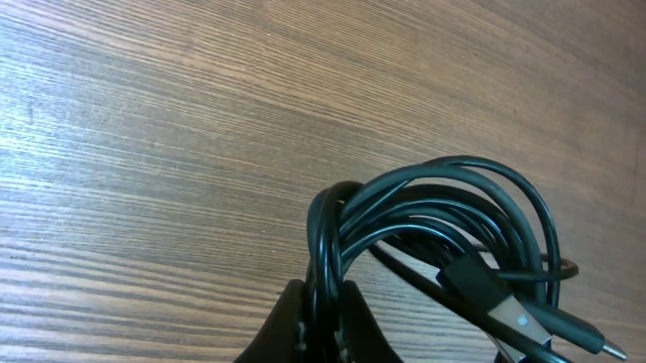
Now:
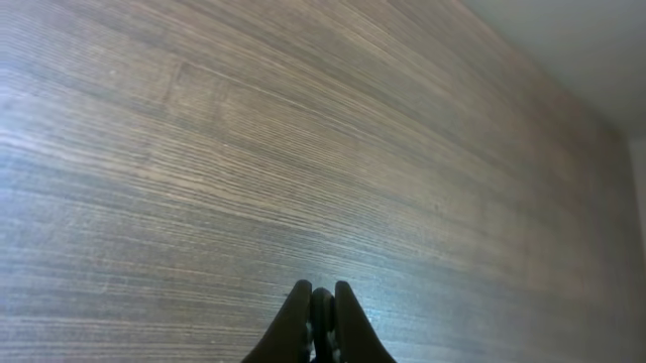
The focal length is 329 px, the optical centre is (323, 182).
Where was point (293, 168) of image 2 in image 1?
[342, 61]
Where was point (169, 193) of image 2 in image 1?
[213, 81]
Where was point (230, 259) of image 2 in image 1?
[278, 152]
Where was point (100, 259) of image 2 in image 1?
[152, 143]
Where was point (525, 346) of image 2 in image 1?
[628, 279]
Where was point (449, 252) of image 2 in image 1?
[530, 164]
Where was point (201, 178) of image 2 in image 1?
[244, 68]
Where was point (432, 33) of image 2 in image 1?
out of view
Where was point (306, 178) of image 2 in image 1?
[357, 72]
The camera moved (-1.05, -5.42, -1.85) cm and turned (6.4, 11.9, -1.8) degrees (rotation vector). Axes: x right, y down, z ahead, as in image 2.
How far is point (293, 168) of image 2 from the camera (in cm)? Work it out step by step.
Same point in image 1: (342, 61)
Lens distortion: small
With the camera's turn undone = (342, 61) rotated by (-6.4, -11.9, 1.8) degrees = (277, 100)
Parallax in y = 100 - 168 = -68 px
Pixels from centre = 100 - 182 = -82 px
Depth = (focal length · move down - pixels from centre · move ahead) / parallax = (329 · (-5.42) - (-82) · (-1.85)) / (-68) = (-1783.18 - 151.7) / (-68) = -1934.88 / (-68) = 28.5 cm
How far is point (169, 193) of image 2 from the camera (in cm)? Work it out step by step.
Same point in image 1: (213, 81)
Lens distortion: small
With the camera's turn undone = (213, 81) rotated by (-6.4, -11.9, 1.8) degrees = (138, 108)
Parallax in y = 108 - 193 = -85 px
Pixels from centre = 108 - 182 = -74 px
Depth = (focal length · move down - pixels from centre · move ahead) / parallax = (329 · (-5.42) - (-74) · (-1.85)) / (-85) = (-1783.18 - 136.9) / (-85) = -1920.08 / (-85) = 22.6 cm
